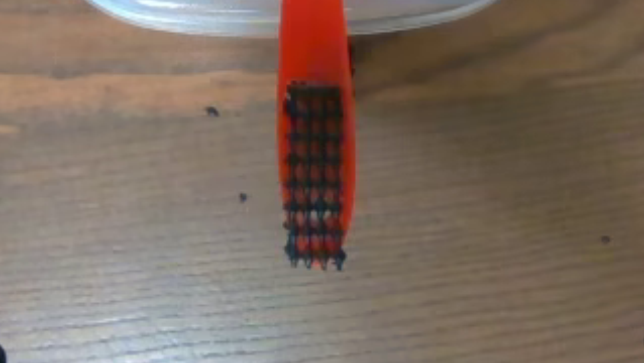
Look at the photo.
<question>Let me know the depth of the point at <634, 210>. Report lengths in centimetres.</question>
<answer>Depth: 27.0 centimetres.</answer>
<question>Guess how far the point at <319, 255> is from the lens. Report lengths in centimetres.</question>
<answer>Close to 17.7 centimetres.</answer>
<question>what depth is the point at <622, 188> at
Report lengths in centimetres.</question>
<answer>27.0 centimetres or so.</answer>
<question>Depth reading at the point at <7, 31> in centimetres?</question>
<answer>Estimated at 25.3 centimetres.</answer>
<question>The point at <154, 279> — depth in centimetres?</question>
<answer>I'd estimate 25.6 centimetres.</answer>
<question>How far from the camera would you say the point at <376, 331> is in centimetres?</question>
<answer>Close to 26.2 centimetres.</answer>
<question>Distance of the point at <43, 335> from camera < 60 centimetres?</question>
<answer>Yes.</answer>
